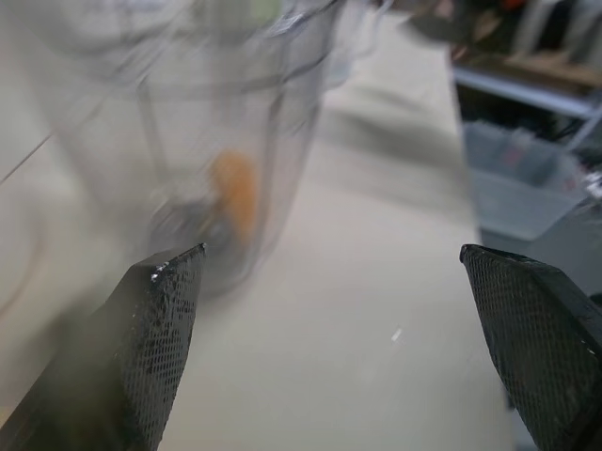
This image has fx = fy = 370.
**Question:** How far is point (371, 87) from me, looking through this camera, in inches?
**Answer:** ~16.6 in

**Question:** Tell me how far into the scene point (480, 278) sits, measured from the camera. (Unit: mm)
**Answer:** ~91 mm

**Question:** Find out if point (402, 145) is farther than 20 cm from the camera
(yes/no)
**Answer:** yes

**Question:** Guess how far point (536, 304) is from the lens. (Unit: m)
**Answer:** ~0.069 m

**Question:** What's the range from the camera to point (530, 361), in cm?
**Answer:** ~7.1 cm

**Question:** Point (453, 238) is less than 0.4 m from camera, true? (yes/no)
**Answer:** yes

